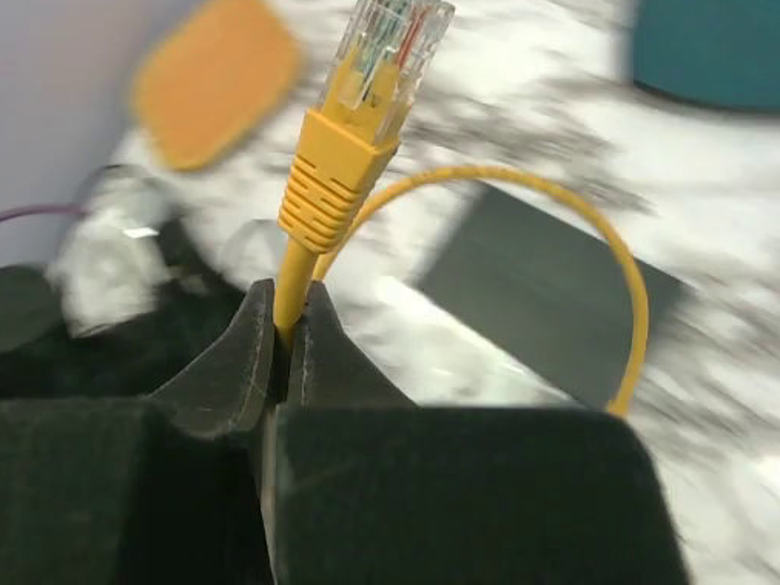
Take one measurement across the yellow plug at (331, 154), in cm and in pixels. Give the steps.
Physical size ≈ 1.3 cm
Endpoints: (299, 140), (378, 176)
Apparent size = √((378 - 299)² + (176 - 140)²) = 87 px
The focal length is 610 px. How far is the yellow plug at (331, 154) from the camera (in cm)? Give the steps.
Depth = focal length · physical size / apparent size = 610 · 1.3 / 87 = 9.1 cm
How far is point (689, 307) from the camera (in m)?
0.395
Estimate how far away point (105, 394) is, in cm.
36.7
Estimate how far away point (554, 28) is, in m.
0.516
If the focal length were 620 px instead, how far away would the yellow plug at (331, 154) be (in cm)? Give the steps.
Depth = focal length · physical size / apparent size = 620 · 1.3 / 87 = 9.3 cm
